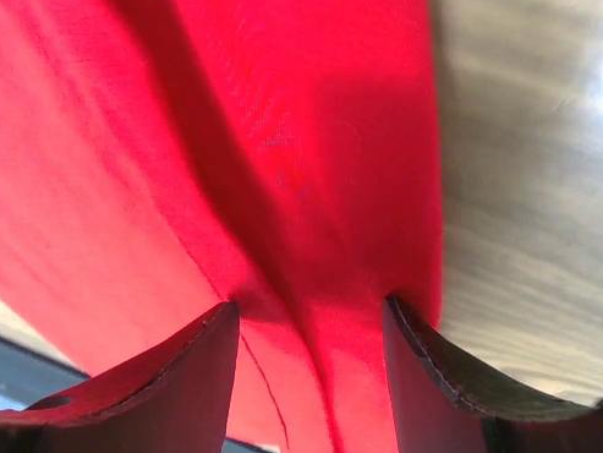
Input: Checking: how far is the cloth located at (239, 134) from my camera right now? No need to be exact.
Output: 114 mm
Input: What's the depth of point (328, 29) in this frame? No need to be exact.
Output: 91 mm
Input: Between point (3, 213) and the cloth located at (239, 134), how far is it? No need to be exact.
Output: 108 mm
Input: distance from camera to point (461, 123)? No need to be exact.
Output: 99 mm
Input: Point (497, 233) closer than 260 mm to the lens?
Output: yes
Input: What distance is point (3, 213) from the camera at? No need to be exact.
Output: 172 mm
Input: Compared with point (59, 269), is point (351, 113) closer to the camera?
Output: yes
Input: Depth of point (300, 327) from the viewer? No need to be exact.
Output: 158 mm
